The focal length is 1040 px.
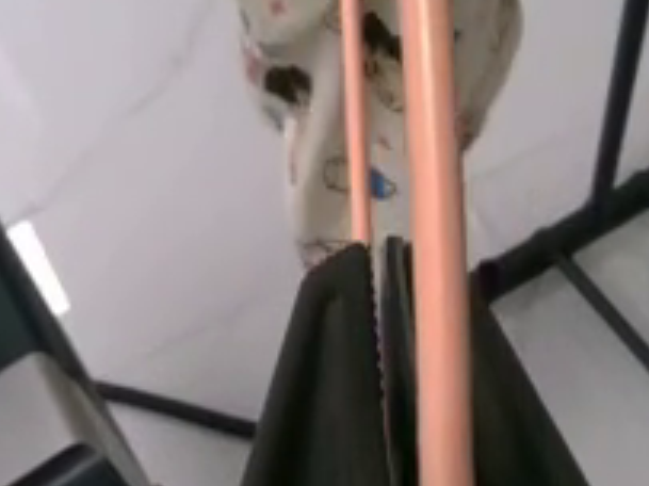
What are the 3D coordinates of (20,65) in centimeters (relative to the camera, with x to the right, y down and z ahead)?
(-41.7, -24.3, 142.1)

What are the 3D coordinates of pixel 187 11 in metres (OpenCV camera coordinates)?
(-0.190, -0.319, 1.442)

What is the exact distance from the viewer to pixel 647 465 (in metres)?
1.07

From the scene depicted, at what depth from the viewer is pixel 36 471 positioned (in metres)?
0.41

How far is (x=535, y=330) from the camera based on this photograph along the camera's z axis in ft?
3.83

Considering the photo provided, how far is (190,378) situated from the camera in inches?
45.77

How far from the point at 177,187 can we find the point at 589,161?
1.671 feet

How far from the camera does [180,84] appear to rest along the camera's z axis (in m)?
1.38

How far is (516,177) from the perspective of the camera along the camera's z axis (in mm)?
1277

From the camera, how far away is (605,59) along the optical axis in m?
1.35

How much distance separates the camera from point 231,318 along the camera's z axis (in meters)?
1.20

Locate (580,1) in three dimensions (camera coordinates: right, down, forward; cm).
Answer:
(33.9, -32.0, 140.3)

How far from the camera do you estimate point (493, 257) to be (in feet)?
3.95
